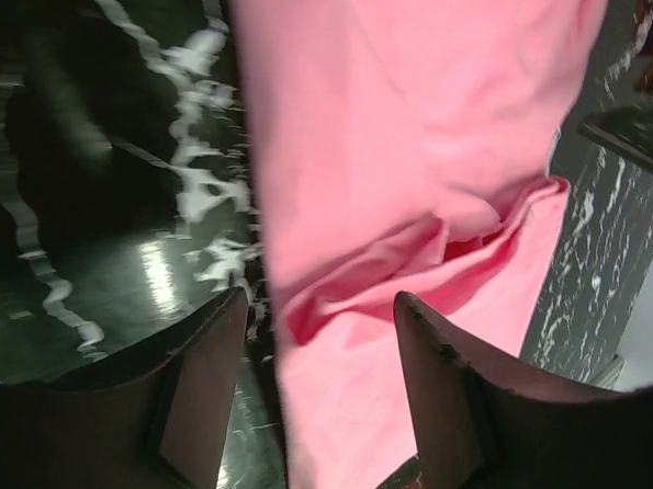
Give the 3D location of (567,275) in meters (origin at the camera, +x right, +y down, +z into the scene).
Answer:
(0.244, 0.032, 0.430)

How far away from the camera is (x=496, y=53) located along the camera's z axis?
0.221 metres

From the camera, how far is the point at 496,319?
13.04 inches

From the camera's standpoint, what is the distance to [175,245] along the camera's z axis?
167 millimetres

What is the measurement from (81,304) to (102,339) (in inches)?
0.72

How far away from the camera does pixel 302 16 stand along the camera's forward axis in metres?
0.152

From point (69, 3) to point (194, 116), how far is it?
0.047 m

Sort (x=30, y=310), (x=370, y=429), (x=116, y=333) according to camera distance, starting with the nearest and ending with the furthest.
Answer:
(x=30, y=310)
(x=116, y=333)
(x=370, y=429)

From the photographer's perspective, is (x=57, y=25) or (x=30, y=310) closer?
(x=57, y=25)

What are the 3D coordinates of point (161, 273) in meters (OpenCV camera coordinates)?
(-0.065, 0.011, 0.168)

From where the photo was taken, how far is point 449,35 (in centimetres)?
19.7

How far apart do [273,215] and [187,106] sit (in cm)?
5.3

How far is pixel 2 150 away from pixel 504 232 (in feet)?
0.802

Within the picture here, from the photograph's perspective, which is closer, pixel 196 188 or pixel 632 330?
pixel 196 188

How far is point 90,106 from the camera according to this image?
0.131 m

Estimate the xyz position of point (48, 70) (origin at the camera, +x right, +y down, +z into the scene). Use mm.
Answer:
(-80, -50, 122)

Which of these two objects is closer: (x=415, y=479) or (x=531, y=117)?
(x=531, y=117)

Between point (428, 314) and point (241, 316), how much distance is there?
2.28 inches

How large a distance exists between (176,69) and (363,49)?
0.074 m

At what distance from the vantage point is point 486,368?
7.7 cm

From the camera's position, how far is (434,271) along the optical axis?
223mm

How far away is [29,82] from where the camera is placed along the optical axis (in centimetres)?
12.0

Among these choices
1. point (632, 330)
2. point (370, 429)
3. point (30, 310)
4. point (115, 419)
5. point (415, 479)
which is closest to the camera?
point (115, 419)
